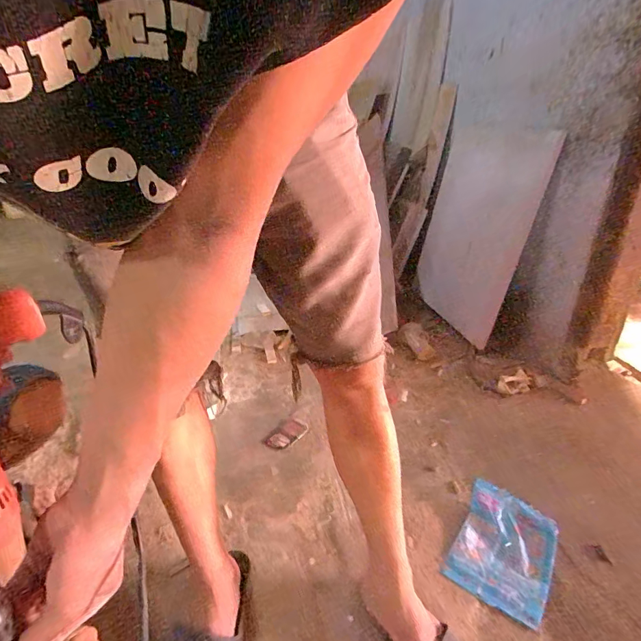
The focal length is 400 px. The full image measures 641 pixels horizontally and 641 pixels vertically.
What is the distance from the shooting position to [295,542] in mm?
799

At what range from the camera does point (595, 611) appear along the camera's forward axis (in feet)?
2.17

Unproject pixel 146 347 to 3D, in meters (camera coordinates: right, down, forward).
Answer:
(-0.120, 0.019, 0.280)

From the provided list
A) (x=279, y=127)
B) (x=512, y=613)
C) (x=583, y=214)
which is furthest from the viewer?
(x=583, y=214)

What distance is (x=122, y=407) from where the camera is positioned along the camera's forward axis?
0.29 m

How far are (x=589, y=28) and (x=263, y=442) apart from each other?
1.29 m

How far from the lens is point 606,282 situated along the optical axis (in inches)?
41.82

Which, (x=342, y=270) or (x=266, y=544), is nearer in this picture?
(x=342, y=270)

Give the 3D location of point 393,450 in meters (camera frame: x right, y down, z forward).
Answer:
(0.105, 0.187, 0.580)

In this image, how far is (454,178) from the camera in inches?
58.83

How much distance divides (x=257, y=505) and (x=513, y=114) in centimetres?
131.8

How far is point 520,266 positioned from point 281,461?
0.89 meters

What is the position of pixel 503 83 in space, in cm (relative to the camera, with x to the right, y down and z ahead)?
(57.7, -75.1, 127.9)

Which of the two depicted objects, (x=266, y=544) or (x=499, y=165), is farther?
(x=499, y=165)

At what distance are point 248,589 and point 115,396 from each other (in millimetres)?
585

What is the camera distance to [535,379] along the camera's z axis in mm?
1151

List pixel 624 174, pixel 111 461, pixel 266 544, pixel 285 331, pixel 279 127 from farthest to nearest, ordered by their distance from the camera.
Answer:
pixel 285 331 → pixel 624 174 → pixel 266 544 → pixel 111 461 → pixel 279 127

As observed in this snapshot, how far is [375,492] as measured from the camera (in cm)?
57.8

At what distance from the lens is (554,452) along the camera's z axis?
996 millimetres

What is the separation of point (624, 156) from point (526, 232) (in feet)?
0.96

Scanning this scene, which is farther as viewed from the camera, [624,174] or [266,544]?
[624,174]

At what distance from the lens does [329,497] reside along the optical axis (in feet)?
2.89

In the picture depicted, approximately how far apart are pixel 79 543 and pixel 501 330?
1239 mm
